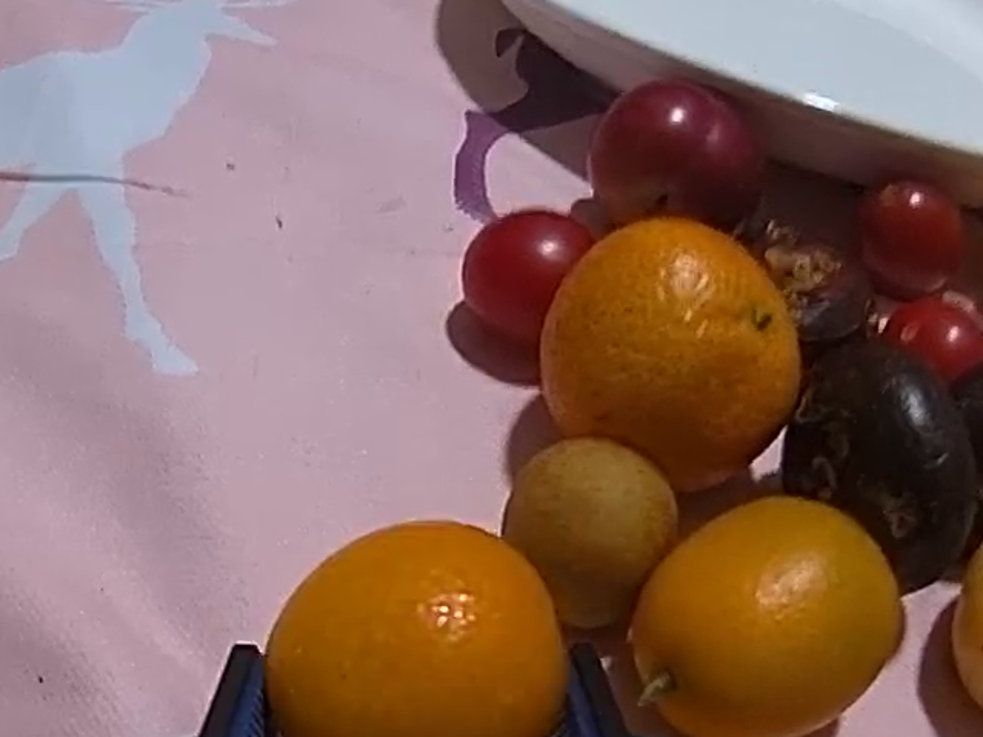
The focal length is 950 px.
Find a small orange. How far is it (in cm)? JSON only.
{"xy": [419, 666], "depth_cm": 10.3}
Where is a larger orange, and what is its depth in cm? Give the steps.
Pixel: (666, 334)
Edge pixels: (557, 293), (793, 405)
Span in the image = √((793 - 557)² + (405 - 293)²) = 261 px
True span ≈ 4.3 cm
Distance = focal length × true span / span in the image = 950 × 4.3 / 261 = 15.7 cm
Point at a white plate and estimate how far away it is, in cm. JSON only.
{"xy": [880, 48], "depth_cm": 29.5}
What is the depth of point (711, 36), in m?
0.285
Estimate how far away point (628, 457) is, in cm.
14.4
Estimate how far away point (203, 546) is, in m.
0.156
